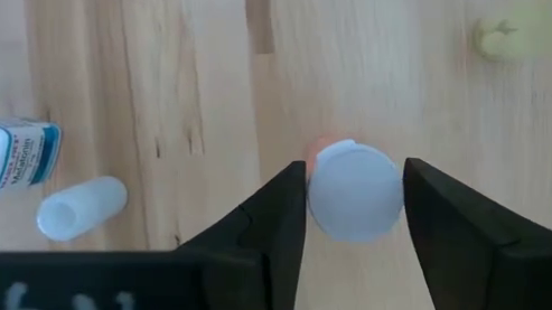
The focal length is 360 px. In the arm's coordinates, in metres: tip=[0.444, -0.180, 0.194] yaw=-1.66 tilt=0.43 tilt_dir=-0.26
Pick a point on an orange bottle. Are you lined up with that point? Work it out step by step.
Orange bottle: pixel (352, 189)
Where the gripper would land: (356, 176)
Offset right in the picture ≈ -0.003 m
Offset up in the picture ≈ -0.003 m
Picture right, in the arm's axes = (cos(yaw), sin(yaw)) = (cos(-1.66), sin(-1.66)) = (-0.089, -0.996)
Picture up, in the arm's axes = (-sin(yaw), cos(yaw)) = (0.996, -0.089)
Move = offset right × picture right + offset up × picture up = -0.003 × (-0.089, -0.996) + (-0.003) × (0.996, -0.089) = (-0.003, 0.003) m
Target = tip + move = (0.444, -0.180) + (-0.003, 0.003) = (0.441, -0.177) m
Length of the move = √((-0.003)² + 0.003²) = 0.004 m
Lined up (within 0.02 m)? 0.004 < 0.02, so yes
